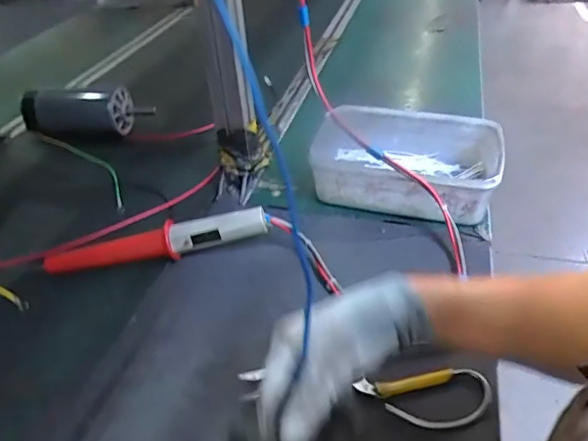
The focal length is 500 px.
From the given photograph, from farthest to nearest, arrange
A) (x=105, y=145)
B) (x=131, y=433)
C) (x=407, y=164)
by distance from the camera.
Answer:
(x=105, y=145)
(x=407, y=164)
(x=131, y=433)

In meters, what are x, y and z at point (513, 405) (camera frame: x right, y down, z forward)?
(0.212, 0.179, 0.482)

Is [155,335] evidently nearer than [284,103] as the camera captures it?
Yes

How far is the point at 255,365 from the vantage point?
437 mm

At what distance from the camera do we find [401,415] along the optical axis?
1.320ft

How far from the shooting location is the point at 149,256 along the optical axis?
0.559 meters

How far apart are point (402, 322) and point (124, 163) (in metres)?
0.539

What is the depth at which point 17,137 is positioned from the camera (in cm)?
83.7

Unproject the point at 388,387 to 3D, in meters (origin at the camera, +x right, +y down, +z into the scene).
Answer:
(0.080, 0.140, 0.420)

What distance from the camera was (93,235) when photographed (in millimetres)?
605

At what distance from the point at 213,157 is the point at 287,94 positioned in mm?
219

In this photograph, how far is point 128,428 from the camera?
0.417 meters

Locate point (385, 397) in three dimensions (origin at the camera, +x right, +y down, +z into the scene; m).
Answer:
(0.077, 0.147, 0.416)

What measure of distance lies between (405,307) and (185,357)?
221 millimetres

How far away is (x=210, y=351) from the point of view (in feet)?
1.514

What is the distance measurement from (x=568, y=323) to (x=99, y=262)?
1.532ft

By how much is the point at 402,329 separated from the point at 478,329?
0.058m

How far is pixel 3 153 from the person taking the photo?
80.7 centimetres

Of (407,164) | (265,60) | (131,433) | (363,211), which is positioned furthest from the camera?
(265,60)

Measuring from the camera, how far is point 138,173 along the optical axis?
71.4cm

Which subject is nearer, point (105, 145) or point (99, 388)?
point (99, 388)

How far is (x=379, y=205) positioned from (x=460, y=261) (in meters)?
0.119

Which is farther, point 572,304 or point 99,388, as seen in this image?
point 99,388
